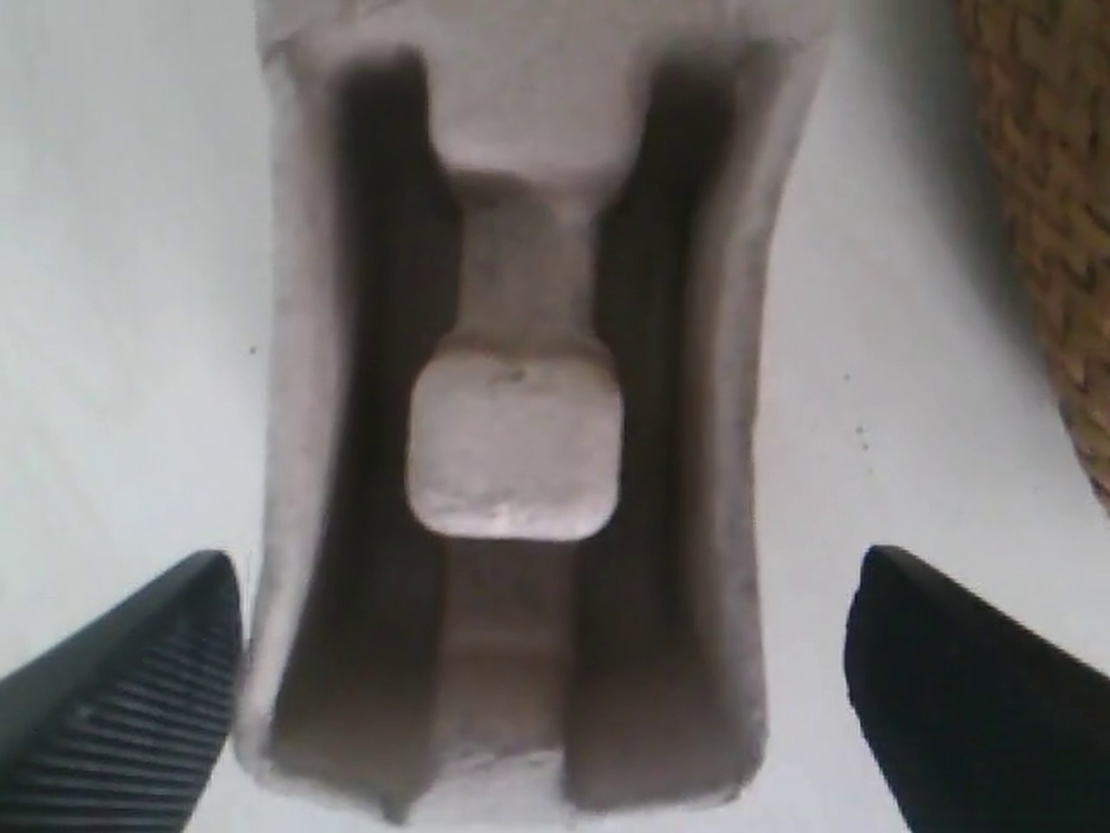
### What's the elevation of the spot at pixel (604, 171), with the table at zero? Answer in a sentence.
Its height is 1.7 inches.

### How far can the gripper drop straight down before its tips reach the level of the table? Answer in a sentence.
The drop is 1.3 inches.

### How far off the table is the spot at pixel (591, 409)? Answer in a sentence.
It's 1.9 inches up.

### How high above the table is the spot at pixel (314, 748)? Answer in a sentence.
It's 1.8 inches up.

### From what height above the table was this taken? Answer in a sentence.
The camera is at 6.0 inches.

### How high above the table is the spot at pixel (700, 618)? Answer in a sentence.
Its height is 1.6 inches.

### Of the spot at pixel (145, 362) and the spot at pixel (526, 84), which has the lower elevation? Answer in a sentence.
The spot at pixel (145, 362) is lower.

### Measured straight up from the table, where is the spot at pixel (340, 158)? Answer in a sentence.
It's 1.6 inches up.

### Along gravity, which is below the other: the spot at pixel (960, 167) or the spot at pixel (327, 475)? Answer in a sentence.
The spot at pixel (960, 167) is lower.

